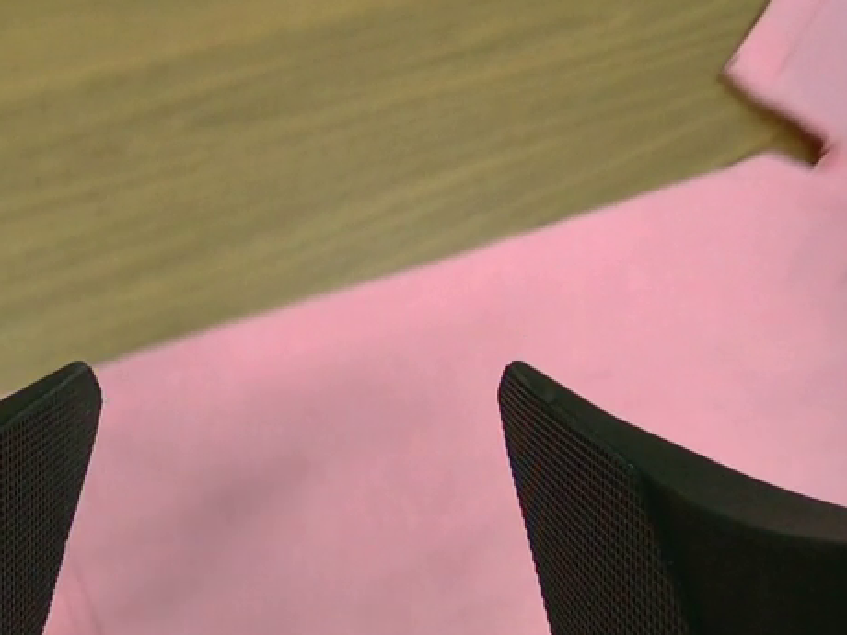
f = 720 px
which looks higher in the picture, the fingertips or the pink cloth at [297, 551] The fingertips
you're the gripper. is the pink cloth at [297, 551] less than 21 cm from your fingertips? Yes
